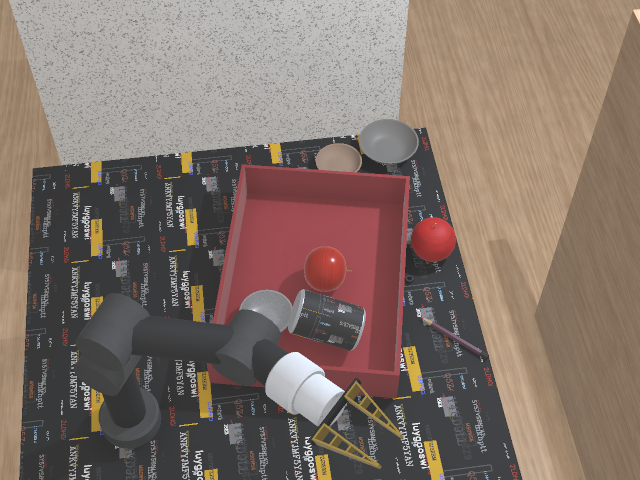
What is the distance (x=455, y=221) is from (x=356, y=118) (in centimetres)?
62.9

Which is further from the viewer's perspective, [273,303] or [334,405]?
[273,303]

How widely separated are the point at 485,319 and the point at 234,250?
3.472 ft

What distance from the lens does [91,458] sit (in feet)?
4.995

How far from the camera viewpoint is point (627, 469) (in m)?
2.052

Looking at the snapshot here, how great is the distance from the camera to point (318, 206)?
1.810 m

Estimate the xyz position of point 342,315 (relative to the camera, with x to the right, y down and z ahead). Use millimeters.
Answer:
(36, 120, 1577)

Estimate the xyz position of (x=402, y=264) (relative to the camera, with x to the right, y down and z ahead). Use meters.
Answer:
(0.137, 0.041, 1.646)

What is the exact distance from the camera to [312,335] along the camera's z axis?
158.0cm

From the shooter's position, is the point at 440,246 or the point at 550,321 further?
the point at 550,321

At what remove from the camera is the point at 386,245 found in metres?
1.758

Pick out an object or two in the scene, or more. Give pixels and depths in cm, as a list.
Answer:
- pencil [457, 339]: 163.7 cm

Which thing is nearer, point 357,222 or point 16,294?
point 357,222

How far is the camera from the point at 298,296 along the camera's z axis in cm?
160.3

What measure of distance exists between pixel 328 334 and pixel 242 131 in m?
0.805

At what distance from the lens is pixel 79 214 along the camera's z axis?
1.804 metres

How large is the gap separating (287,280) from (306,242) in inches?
3.44

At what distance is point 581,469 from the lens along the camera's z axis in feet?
7.675
